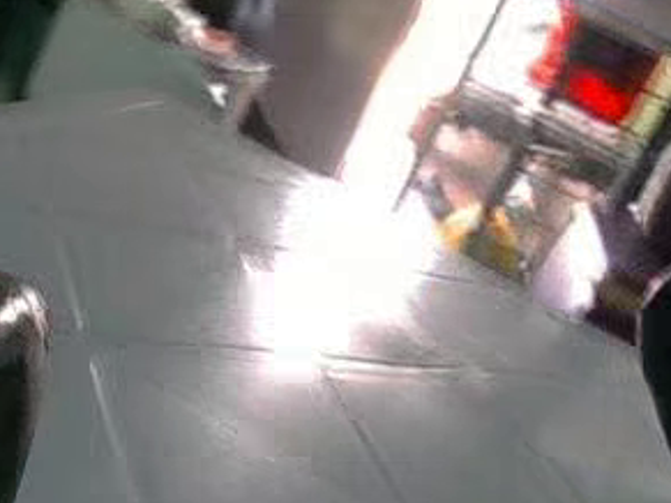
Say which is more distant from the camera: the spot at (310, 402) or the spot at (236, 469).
spot at (310, 402)
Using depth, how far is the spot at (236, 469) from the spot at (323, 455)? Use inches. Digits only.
1.6
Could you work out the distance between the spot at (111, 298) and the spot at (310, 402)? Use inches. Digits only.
3.3
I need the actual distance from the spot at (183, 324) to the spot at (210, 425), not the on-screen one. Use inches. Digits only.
2.7
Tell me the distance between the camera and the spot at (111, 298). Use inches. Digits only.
13.7
